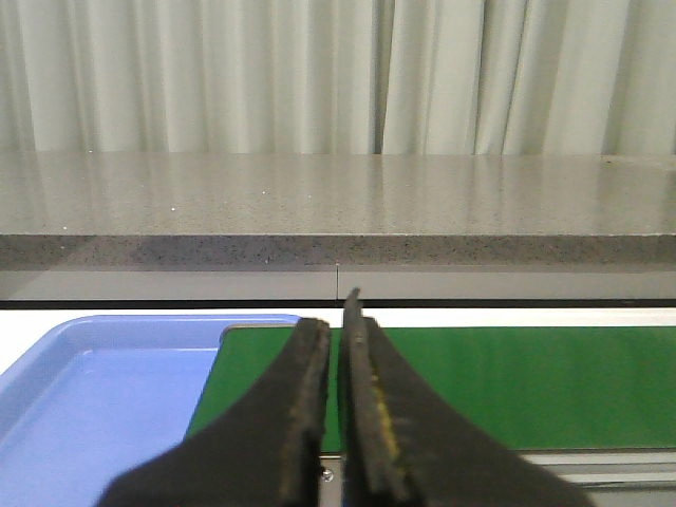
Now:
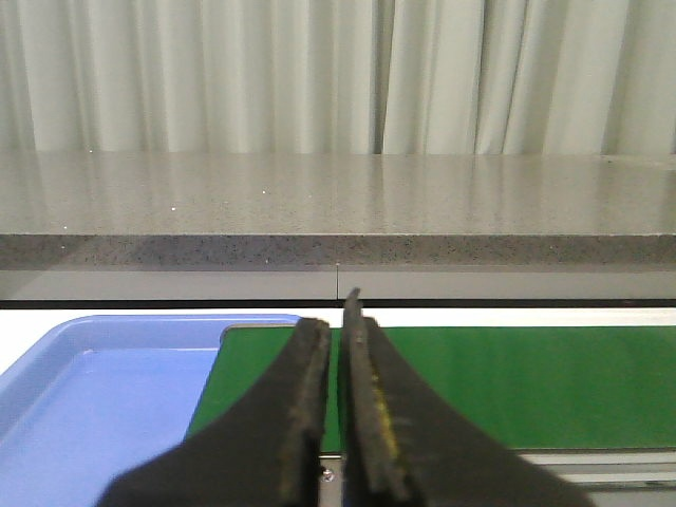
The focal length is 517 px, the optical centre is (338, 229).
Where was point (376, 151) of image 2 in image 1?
[376, 151]
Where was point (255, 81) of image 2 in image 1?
[254, 82]
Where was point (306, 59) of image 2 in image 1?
[306, 60]
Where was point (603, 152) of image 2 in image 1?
[603, 153]
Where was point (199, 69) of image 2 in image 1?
[198, 69]
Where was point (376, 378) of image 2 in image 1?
on the gripper
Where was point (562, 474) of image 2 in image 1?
[563, 474]
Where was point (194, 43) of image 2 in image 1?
[194, 44]
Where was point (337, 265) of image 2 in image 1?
[337, 265]
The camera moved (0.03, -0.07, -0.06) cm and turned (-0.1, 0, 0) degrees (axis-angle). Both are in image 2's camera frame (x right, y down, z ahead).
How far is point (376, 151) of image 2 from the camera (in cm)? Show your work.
Match in image 1: (376, 151)
Lens distortion: small
Without the rotation = (376, 151) rotated by (0.1, 0, 0) degrees = (376, 150)
Shift in y = 150 - 151 = -1 px, too small to triangulate
Depth by eye: about 115.8 cm
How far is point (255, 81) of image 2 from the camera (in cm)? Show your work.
Match in image 1: (254, 82)
Lens distortion: small
Without the rotation = (254, 82) rotated by (0.1, 0, 0) degrees = (254, 81)
Shift in x = 254 - 255 = -1 px, too small to triangulate
Depth by eye: about 110.1 cm
